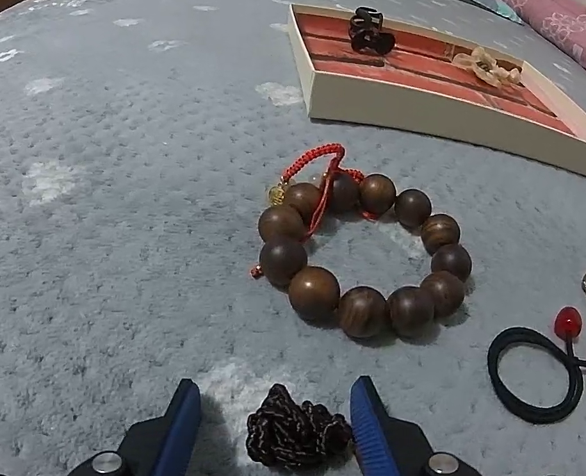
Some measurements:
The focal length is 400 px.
Q1. Report the point-to-point distance between the surface at (257, 439) and the surface at (99, 268).
A1. 9.6 centimeters

Q2. Report the point-to-point distance between the surface at (517, 54) and the surface at (131, 71).
A2. 76.0 centimeters

Q3. Report the point-to-point distance between the surface at (43, 325) and the surface at (172, 339).
A3. 5.2 centimeters

Q4. Which has more distance from the camera: the surface at (257, 439) or the surface at (16, 18)?
A4. The surface at (16, 18)

Q5. Distance of the surface at (517, 54) from the lens?
A5. 67.7 centimeters

Q6. Between the surface at (43, 325) and the surface at (131, 71), which is nearer the lens?
A6. The surface at (43, 325)

Q7. Taking 20 centimeters as the threshold, is the surface at (99, 268) beyond it from the camera?
A7. No

